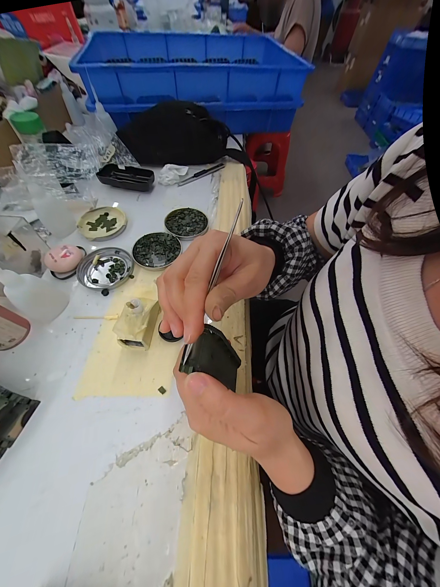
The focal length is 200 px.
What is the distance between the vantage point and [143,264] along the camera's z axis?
0.329 m

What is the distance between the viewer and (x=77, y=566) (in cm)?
16.8

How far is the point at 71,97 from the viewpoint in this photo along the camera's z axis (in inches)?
21.98

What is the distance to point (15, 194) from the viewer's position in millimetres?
398

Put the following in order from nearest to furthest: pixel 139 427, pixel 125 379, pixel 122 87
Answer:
pixel 139 427 → pixel 125 379 → pixel 122 87

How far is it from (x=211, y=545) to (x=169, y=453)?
2.97 inches

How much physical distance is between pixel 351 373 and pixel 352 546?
12.9cm

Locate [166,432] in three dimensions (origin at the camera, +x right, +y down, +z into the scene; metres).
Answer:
(-0.057, 0.148, 0.218)

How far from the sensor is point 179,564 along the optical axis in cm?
17.2

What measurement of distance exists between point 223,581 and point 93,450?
0.509 ft

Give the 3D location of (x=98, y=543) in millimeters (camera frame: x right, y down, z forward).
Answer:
(-105, 215, 176)

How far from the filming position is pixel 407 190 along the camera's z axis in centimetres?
18.0

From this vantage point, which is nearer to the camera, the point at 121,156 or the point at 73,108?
the point at 121,156

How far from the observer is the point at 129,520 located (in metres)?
0.184

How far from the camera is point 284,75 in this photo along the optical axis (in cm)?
50.2

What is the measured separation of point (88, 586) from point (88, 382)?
0.158 m

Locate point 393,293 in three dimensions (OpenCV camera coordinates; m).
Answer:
(0.145, 0.000, 0.170)

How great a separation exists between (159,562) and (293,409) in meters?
0.195

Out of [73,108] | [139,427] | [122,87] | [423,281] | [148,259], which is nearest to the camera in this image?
[423,281]

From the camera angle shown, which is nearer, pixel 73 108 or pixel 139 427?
pixel 139 427

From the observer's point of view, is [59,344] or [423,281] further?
[59,344]

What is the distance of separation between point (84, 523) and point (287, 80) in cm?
85.3

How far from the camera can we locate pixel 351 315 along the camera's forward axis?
199mm
